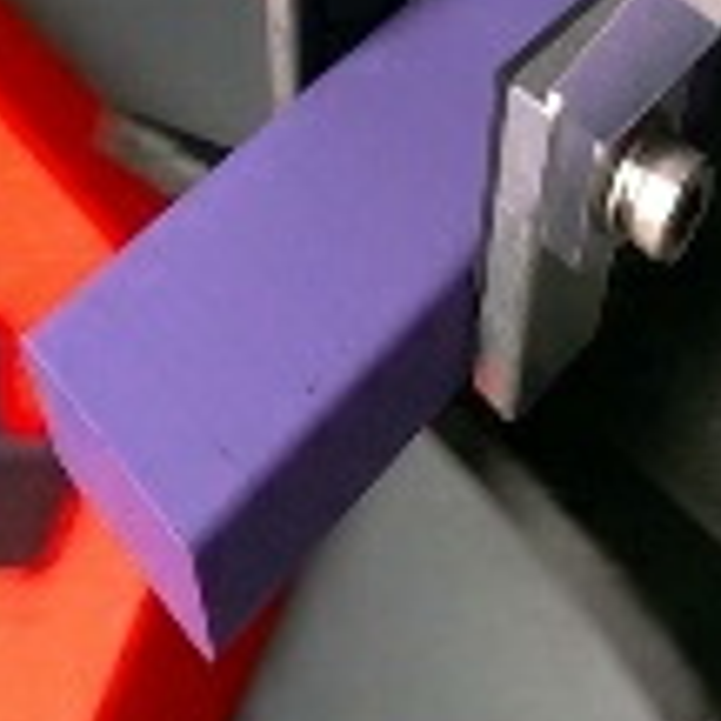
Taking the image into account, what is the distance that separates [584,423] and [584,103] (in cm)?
8.1

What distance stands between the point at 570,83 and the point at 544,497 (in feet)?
0.156

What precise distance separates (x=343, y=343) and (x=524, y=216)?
1.04 inches

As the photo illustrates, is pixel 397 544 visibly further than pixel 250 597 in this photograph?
Yes

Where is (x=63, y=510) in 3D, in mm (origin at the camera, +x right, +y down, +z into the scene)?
(-63, 24, 219)

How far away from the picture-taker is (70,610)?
8.57 inches

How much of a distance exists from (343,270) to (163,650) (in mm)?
99

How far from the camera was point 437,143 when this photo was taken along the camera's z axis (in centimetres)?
15.6

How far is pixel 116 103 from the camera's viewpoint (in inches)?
11.29

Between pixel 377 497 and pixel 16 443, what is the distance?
7.8 cm

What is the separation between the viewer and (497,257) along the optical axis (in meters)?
0.143

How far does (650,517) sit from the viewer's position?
0.173 metres

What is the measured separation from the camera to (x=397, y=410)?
0.149 meters

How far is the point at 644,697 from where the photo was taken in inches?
5.20

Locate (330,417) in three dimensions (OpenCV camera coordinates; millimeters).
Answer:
(-4, 6, 136)

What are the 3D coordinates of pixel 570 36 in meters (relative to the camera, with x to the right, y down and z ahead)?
(0.026, -0.030, 0.131)

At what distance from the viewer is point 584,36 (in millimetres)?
130

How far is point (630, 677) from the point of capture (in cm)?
13.5

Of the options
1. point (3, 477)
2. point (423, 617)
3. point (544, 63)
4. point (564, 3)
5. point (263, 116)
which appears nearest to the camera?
point (544, 63)

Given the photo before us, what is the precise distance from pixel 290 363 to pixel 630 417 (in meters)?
0.084

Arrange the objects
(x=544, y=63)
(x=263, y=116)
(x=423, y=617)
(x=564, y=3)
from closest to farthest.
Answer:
1. (x=544, y=63)
2. (x=564, y=3)
3. (x=423, y=617)
4. (x=263, y=116)

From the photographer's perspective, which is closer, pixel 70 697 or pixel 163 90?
pixel 70 697

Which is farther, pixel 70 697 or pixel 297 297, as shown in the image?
pixel 70 697
